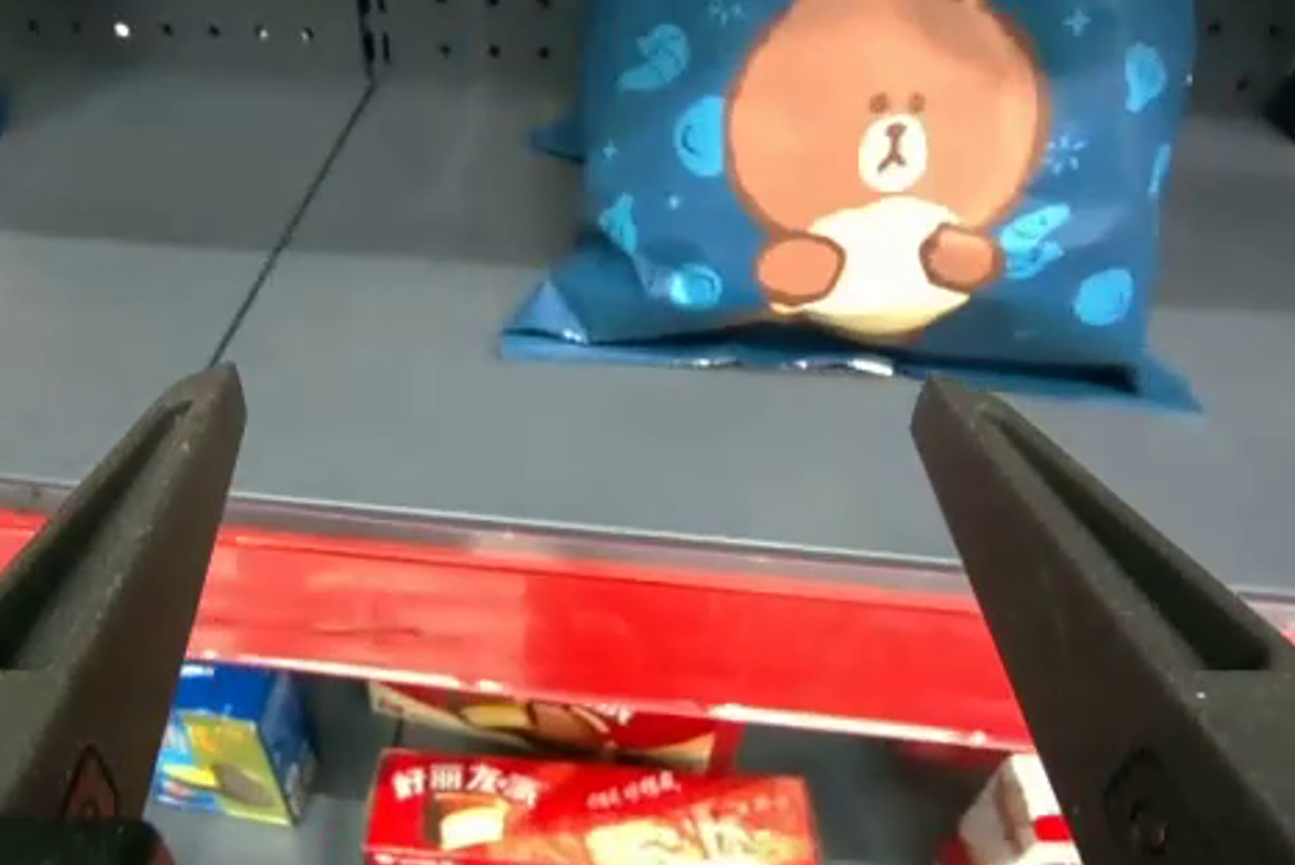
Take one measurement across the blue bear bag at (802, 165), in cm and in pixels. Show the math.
Actual span: about 16.3 cm
Edges: (584, 165), (1168, 165)
Span in pixels = 1168 - 584 = 584 px
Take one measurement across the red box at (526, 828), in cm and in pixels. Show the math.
Actual span: about 24.1 cm
Edges: (371, 826), (815, 834)
Span in pixels = sqrt((815 - 371)^2 + (834 - 826)^2) = 444 px
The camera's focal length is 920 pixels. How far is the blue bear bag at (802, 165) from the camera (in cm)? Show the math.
Distance = focal length * actual span / span in pixels = 920 * 16.3 / 584 = 25.7 cm
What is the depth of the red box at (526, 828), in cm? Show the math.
Distance = focal length * actual span / span in pixels = 920 * 24.1 / 444 = 49.9 cm
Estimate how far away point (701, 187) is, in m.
0.270
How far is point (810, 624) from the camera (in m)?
0.248
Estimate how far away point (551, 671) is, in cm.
26.5
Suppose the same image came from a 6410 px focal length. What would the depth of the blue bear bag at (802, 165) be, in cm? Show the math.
Distance = focal length * actual span / span in pixels = 6410 * 16.3 / 584 = 178.9 cm
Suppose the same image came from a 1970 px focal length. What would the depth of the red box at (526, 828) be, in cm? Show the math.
Distance = focal length * actual span / span in pixels = 1970 * 24.1 / 444 = 106.9 cm
